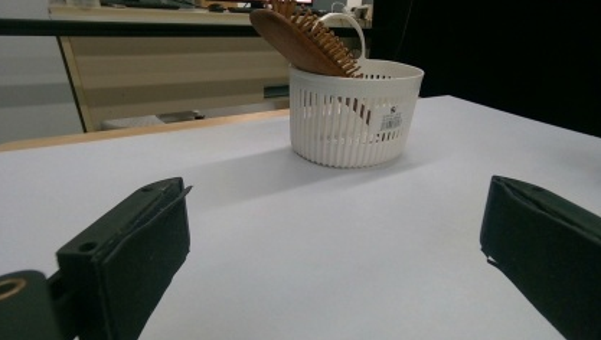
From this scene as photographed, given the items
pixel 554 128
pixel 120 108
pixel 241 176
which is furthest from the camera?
pixel 120 108

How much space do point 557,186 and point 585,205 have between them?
36mm

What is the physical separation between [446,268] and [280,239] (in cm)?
12.2

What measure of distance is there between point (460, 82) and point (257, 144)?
4.685 feet

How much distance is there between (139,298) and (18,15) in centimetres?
139.6

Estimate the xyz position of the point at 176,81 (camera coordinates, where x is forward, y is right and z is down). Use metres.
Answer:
(1.374, -0.547, -0.391)

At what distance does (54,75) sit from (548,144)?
1459mm

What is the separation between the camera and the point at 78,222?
0.246 meters

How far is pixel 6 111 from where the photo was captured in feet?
3.618

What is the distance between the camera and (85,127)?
4.122 ft

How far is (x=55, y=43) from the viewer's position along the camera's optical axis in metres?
1.092

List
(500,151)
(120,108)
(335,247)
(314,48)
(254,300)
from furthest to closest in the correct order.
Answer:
(120,108)
(500,151)
(314,48)
(335,247)
(254,300)

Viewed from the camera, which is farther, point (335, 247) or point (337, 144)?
point (337, 144)

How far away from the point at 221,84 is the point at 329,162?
1267mm

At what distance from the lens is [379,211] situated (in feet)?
0.930

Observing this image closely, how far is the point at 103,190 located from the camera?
288 millimetres

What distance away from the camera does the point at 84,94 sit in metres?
1.224

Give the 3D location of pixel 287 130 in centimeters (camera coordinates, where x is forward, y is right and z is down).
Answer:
(45.9, -1.9, -5.8)

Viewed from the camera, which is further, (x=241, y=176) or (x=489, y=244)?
(x=241, y=176)

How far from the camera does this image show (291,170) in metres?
0.345

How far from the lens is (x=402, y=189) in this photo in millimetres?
321

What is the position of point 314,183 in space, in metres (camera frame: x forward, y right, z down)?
(0.322, 0.015, 0.014)
